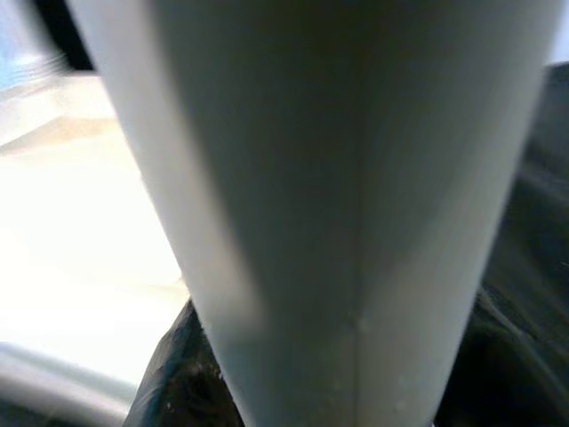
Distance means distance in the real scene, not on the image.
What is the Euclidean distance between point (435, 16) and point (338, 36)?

1.5 cm

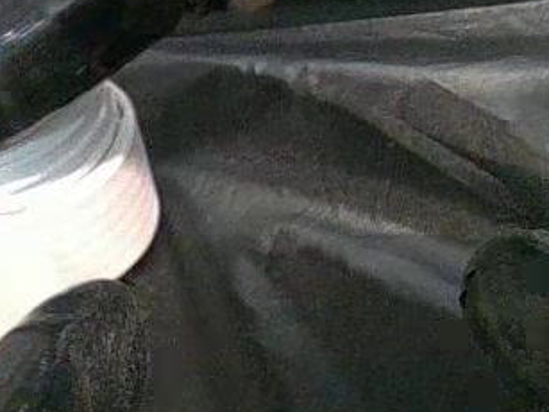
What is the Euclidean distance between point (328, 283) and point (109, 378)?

8.7 cm

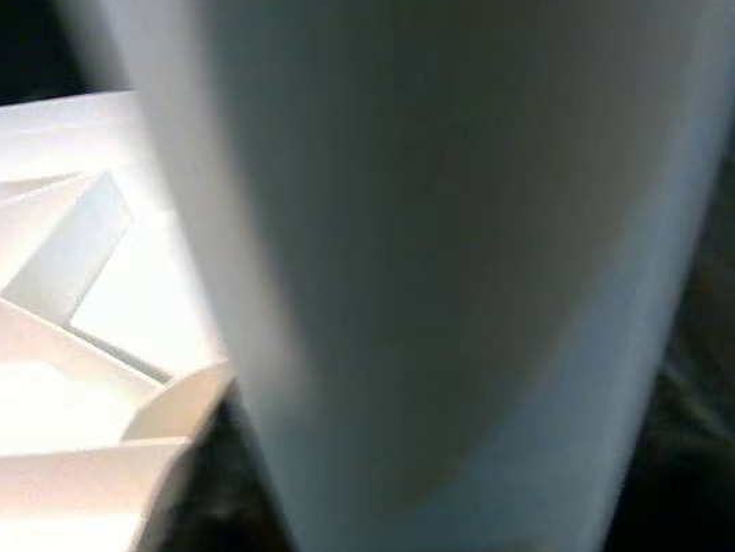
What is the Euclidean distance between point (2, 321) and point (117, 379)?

6.0 cm

